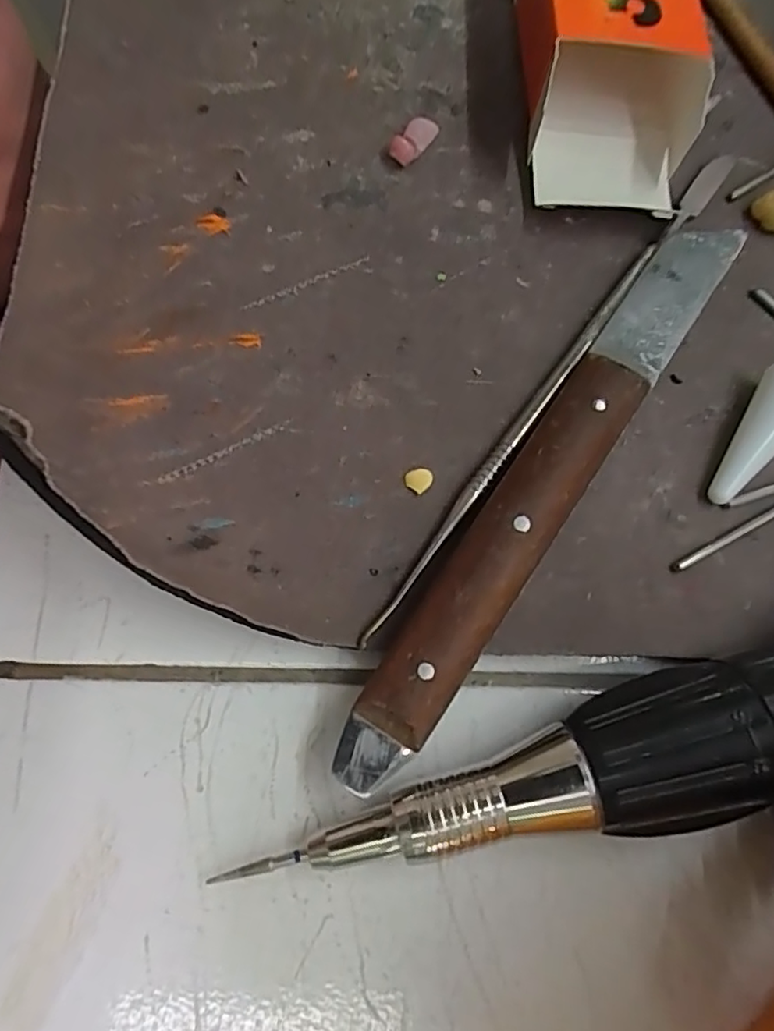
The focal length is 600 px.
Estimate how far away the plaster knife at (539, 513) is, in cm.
12.7
